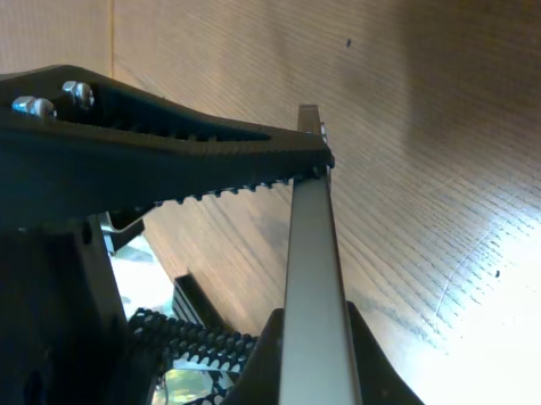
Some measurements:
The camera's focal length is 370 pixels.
I'm trying to figure out if the spot at pixel <345, 69> or the spot at pixel <525, 109> is closer to the camera. Which? Reply in plain English. Closer: the spot at pixel <525, 109>
I'm trying to figure out if the spot at pixel <485, 89> or the spot at pixel <15, 33> is closer to the camera. Which? Reply in plain English. Closer: the spot at pixel <485, 89>
I'm trying to figure out if the spot at pixel <388, 306> or the spot at pixel <126, 94> is closer to the camera. Which? Reply in plain English. Closer: the spot at pixel <126, 94>
What distance separates the spot at pixel <485, 89> from the spot at pixel <388, 306>, in metres? Reply in plain English. Around 0.146 metres, point to point.
